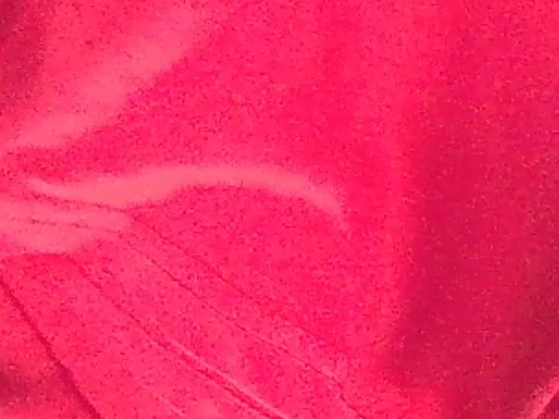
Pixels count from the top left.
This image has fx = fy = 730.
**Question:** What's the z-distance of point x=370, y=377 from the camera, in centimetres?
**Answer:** I'd say 14 centimetres.

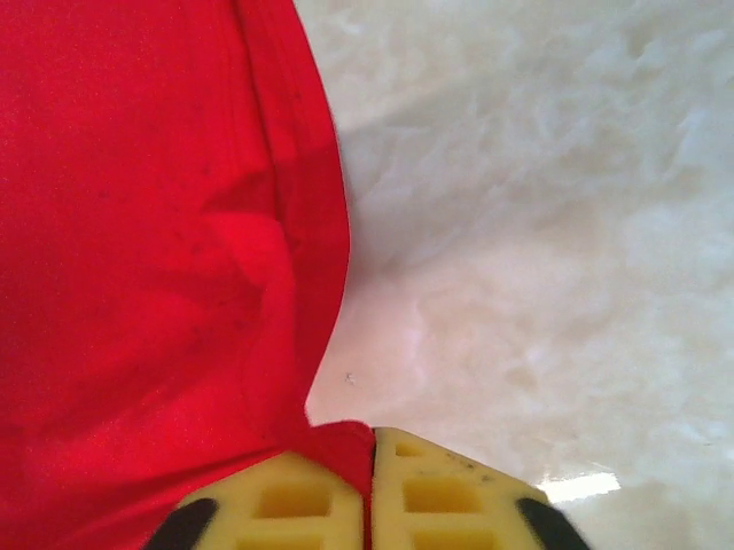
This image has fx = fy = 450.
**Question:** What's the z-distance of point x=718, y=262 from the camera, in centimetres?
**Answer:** I'd say 19 centimetres.

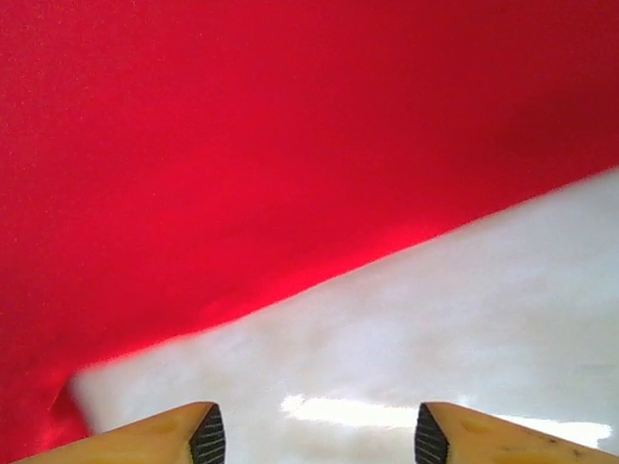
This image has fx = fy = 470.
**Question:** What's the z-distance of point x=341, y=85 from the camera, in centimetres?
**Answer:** I'd say 18 centimetres.

